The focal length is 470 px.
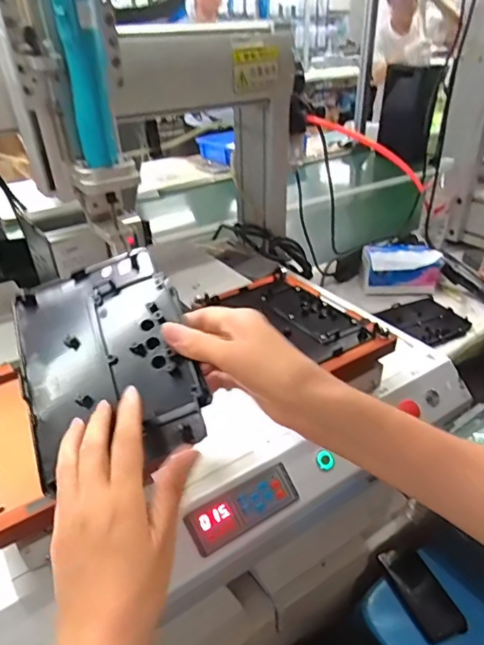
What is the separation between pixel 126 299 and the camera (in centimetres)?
41.6

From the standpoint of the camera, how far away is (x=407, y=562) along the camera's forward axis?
0.894 metres

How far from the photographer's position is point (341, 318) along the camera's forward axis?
1.964 feet

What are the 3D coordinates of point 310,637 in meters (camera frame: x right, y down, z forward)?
(0.110, 0.504, 0.699)

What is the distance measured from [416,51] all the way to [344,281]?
61.27 inches

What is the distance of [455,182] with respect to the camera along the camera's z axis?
43.83 inches

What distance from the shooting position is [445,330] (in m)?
0.907

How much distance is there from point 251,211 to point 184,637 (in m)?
0.697

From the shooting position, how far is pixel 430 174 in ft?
3.707

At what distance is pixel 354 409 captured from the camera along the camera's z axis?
32.5 centimetres

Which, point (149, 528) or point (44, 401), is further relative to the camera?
point (44, 401)

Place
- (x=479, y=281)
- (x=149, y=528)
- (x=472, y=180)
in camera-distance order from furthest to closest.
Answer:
(x=472, y=180) > (x=479, y=281) > (x=149, y=528)

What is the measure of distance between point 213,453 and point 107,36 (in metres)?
0.426

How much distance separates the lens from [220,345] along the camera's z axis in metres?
0.345

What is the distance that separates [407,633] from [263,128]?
83.9cm

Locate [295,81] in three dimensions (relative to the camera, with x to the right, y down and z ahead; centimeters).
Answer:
(8.1, -35.2, 75.3)

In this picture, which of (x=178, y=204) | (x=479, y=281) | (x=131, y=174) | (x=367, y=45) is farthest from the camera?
(x=178, y=204)

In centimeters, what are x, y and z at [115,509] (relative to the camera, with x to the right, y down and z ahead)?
(-7.7, 11.4, 27.8)

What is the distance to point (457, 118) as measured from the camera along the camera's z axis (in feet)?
3.408

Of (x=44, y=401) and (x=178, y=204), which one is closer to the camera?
(x=44, y=401)

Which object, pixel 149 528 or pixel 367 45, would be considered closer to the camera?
pixel 149 528

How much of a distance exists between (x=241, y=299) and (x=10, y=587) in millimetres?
408

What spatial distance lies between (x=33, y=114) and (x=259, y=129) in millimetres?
372
